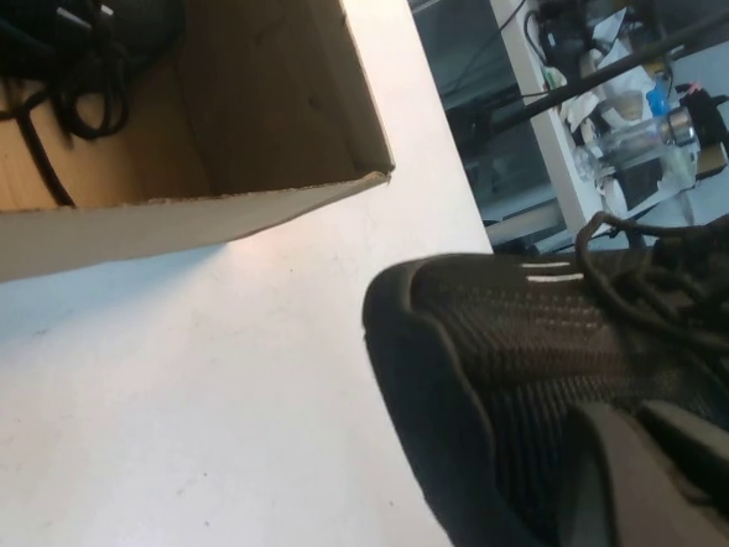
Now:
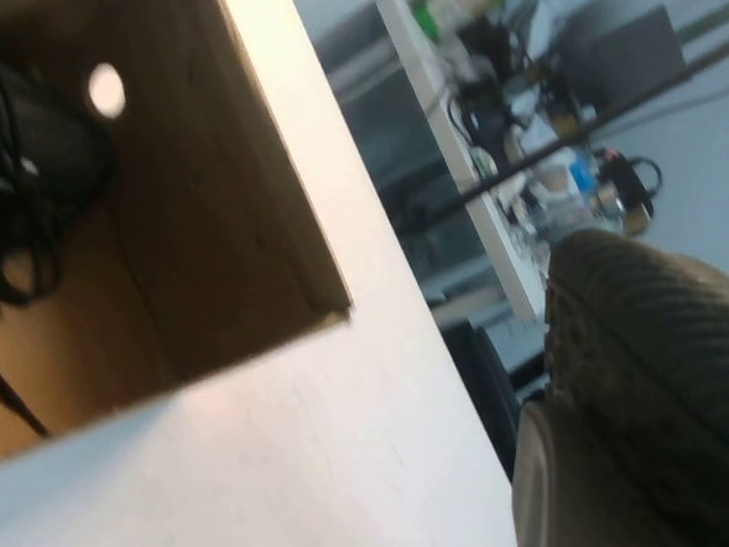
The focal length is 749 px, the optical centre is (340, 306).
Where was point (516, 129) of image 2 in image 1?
[595, 53]
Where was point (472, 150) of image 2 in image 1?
[545, 68]
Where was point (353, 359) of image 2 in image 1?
[397, 247]
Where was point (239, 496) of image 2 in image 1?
[277, 346]
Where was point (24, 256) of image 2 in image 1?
[96, 100]
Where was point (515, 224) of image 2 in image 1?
[581, 146]
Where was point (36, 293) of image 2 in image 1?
[105, 130]
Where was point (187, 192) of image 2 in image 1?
[248, 53]
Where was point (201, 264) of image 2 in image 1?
[256, 123]
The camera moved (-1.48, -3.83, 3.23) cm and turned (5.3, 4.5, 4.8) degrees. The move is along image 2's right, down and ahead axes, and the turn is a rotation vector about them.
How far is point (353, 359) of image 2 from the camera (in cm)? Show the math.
In image 1: (397, 247)
Lens distortion: small
With the camera's turn undone = (397, 247) rotated by (-5.3, -4.5, -4.8) degrees = (336, 314)
Parallax in y = 314 - 359 = -45 px
Pixels from centre = 314 - 306 = 8 px
Depth = (focal length * move down - pixels from centre * move ahead) / parallax = (749 * (-3.83) - 8 * 3.23) / (-45) = (-2868.67 - 25.84) / (-45) = -2894.51 / (-45) = 64.3 cm
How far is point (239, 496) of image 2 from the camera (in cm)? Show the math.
In image 1: (277, 346)
Lens distortion: small
With the camera's turn undone = (277, 346) rotated by (-5.3, -4.5, -4.8) degrees = (223, 424)
Parallax in y = 424 - 496 = -72 px
Pixels from centre = 424 - 306 = 118 px
Depth = (focal length * move down - pixels from centre * move ahead) / parallax = (749 * (-3.83) - 118 * 3.23) / (-72) = (-2868.67 - 381.14) / (-72) = -3249.81 / (-72) = 45.1 cm
